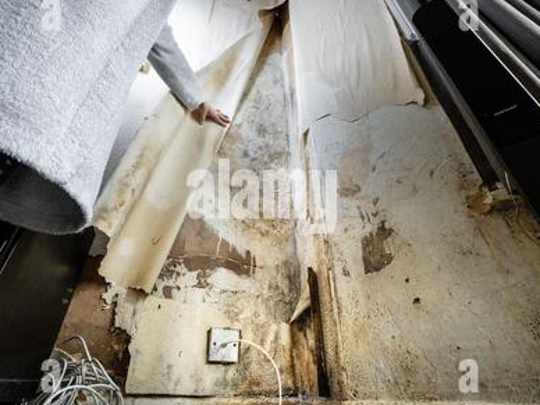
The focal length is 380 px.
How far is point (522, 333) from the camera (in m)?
0.742
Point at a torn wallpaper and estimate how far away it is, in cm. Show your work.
Position in the image: (167, 170)
Opposite edges: (109, 279), (267, 14)
Size in pixels = sqrt((267 - 109)^2 + (279 - 14)^2) = 309 px
Actual size: about 105.0 cm
Distance = focal length * actual size / size in pixels = 380 * 105.0 / 309 = 129.1 cm
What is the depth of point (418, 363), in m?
0.884
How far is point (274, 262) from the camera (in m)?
1.404
